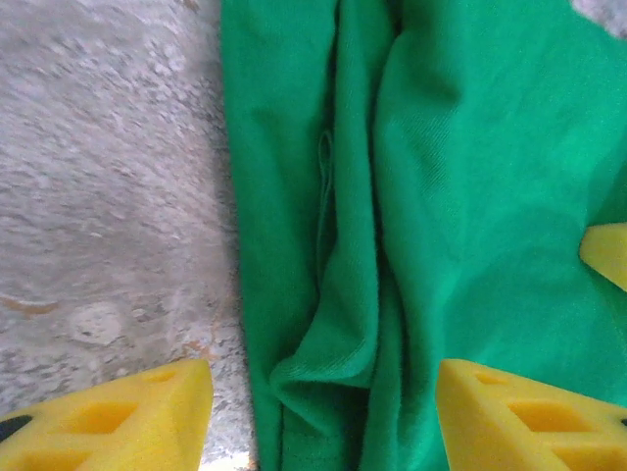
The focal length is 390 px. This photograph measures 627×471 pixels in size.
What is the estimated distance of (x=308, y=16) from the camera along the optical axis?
10.1 centimetres

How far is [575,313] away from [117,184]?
0.191m

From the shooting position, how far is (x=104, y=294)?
8.7 cm

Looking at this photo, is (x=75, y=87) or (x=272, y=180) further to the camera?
(x=272, y=180)

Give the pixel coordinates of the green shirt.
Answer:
(470, 196)

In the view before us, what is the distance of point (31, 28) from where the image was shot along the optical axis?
7.8 cm

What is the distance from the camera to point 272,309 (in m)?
0.105

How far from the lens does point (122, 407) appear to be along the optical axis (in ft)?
0.233

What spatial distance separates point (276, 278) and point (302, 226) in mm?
16

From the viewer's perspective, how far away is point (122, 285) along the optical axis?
8.9 centimetres

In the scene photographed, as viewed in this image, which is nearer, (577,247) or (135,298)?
(135,298)

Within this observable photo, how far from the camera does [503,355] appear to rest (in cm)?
15.1

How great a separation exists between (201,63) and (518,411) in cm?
10.4

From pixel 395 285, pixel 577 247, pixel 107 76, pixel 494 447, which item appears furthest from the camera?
pixel 577 247

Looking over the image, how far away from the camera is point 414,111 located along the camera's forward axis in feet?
0.333

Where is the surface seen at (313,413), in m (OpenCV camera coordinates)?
(-0.001, 0.048, 0.104)

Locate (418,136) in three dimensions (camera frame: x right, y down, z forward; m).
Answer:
(0.027, -0.026, 0.102)

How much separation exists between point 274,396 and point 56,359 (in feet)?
0.175
